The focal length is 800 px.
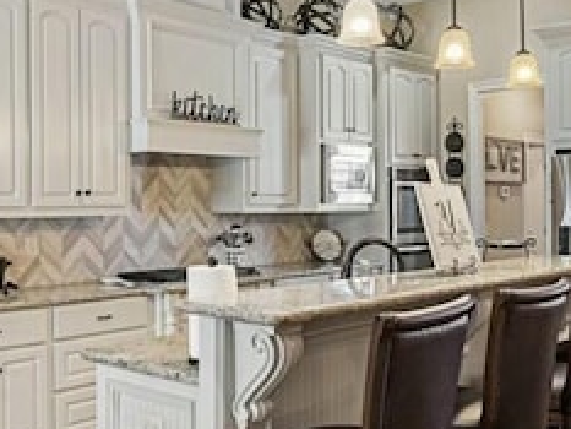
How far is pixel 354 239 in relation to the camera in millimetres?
6685

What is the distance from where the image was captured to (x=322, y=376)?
2477 mm

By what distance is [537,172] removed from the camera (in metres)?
8.20

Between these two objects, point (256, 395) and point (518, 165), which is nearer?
point (256, 395)

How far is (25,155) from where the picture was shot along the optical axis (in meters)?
4.27

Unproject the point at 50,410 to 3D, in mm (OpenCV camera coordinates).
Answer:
(-1210, 1008, 4159)

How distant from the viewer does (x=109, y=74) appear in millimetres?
4628

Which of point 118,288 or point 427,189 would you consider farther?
point 118,288

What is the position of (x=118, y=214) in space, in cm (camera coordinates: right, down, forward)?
(-98, 0, 475)

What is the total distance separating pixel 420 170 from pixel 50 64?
3492mm

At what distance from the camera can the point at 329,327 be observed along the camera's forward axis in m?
2.43

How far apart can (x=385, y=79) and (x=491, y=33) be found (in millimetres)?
942

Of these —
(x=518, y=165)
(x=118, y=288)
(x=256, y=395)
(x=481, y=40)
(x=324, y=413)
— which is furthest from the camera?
(x=518, y=165)

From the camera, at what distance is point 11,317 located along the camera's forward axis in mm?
3985

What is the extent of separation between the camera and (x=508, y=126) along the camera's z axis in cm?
776

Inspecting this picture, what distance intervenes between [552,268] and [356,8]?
1.33m

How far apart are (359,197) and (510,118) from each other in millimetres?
2404

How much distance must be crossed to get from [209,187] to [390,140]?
1650mm

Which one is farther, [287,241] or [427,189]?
[287,241]

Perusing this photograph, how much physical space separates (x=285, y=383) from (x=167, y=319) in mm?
625

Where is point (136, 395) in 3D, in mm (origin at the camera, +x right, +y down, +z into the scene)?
(-438, 532, 2365)

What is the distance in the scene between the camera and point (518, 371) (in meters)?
2.31

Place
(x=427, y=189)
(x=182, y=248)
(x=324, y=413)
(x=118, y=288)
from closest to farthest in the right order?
(x=324, y=413) < (x=427, y=189) < (x=118, y=288) < (x=182, y=248)
